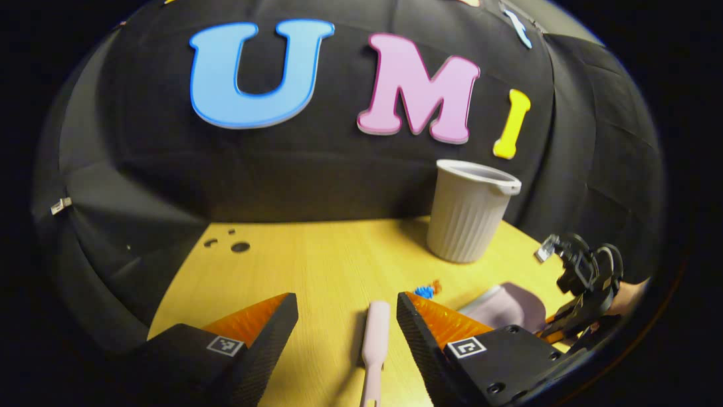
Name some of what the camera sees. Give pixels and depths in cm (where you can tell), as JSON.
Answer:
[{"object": "yellow table", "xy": [309, 263], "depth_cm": 47.3}, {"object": "trash", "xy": [425, 290], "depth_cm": 40.1}, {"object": "pink broom handle", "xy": [373, 356], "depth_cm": 21.6}, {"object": "white ribbed garbage bin", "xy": [471, 213], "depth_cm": 45.8}, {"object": "dustpan", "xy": [505, 306]}]

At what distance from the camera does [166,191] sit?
0.368 m

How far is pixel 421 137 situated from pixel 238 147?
0.470m

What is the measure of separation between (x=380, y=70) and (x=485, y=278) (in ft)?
2.072

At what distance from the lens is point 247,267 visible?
16.60 inches

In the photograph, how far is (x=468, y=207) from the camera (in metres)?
0.457

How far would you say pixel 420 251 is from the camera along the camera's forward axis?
56.3 cm

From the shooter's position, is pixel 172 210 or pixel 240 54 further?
pixel 172 210

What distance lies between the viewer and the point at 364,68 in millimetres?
396

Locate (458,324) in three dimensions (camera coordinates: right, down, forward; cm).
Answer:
(5.5, 7.5, 9.1)

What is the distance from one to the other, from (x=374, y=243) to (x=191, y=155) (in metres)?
0.539

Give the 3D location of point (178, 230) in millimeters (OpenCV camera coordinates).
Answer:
(-510, 88, 428)

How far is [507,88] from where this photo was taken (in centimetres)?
55.8

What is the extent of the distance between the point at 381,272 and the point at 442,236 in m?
0.195

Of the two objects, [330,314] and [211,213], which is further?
[211,213]

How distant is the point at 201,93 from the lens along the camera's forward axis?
0.289 m

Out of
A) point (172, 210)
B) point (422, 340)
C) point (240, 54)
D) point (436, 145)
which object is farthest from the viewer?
point (436, 145)

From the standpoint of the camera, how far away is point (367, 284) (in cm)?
42.7
